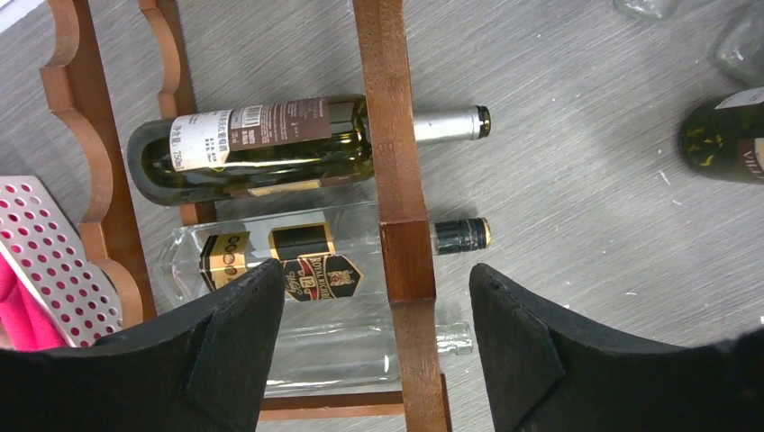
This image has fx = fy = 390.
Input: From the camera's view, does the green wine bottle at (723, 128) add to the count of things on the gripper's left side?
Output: No
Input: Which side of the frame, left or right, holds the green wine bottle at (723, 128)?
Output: Right
